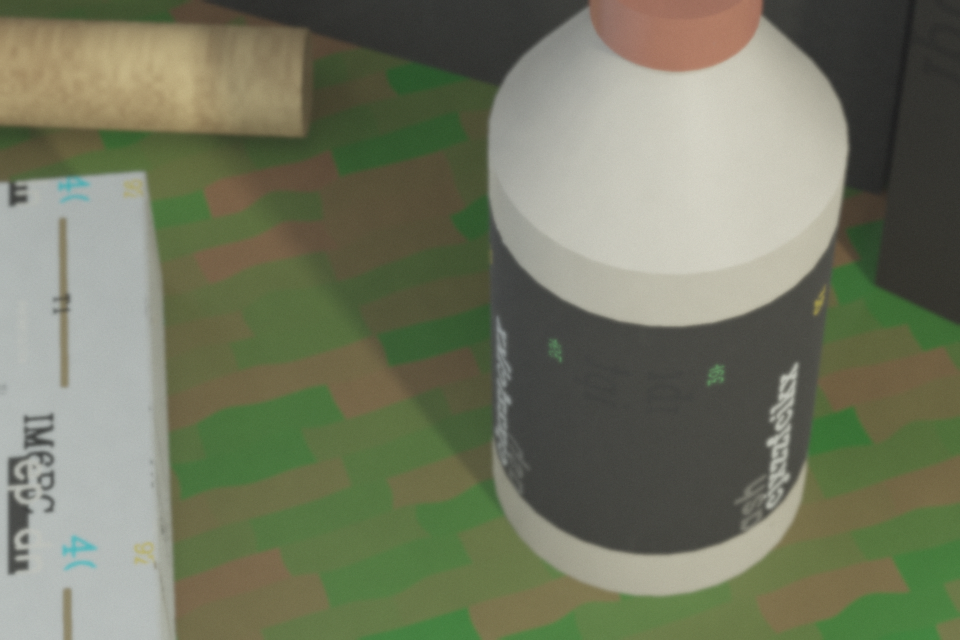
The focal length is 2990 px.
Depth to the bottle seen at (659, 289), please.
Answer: I'd say 0.532 metres.
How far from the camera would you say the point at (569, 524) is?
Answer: Around 0.601 metres.
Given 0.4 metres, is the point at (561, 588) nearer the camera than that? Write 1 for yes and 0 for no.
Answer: 0
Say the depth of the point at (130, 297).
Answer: Depth: 0.612 metres.
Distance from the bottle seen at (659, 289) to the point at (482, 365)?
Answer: Estimated: 0.122 metres.
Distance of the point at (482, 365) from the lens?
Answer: The point at (482, 365) sits about 0.649 metres away.
